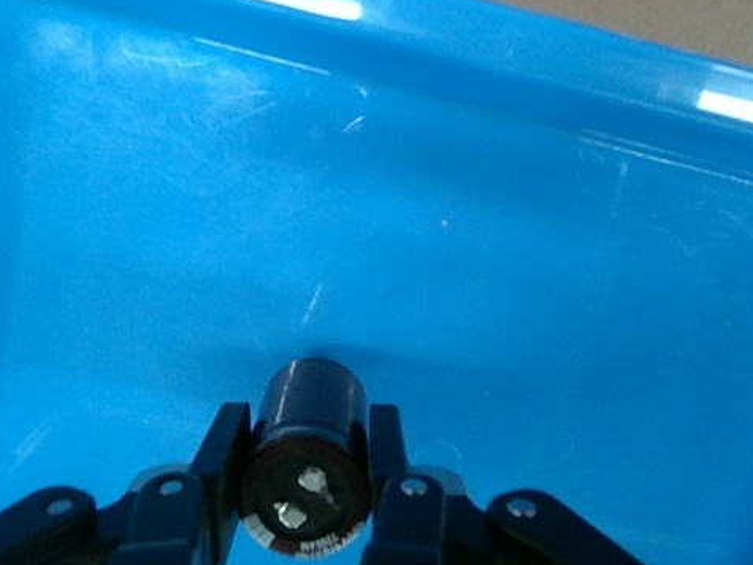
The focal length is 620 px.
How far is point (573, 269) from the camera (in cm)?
17.6
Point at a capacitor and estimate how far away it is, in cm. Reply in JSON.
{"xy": [308, 443], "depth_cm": 13.5}
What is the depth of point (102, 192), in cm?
18.0
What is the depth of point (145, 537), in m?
0.10
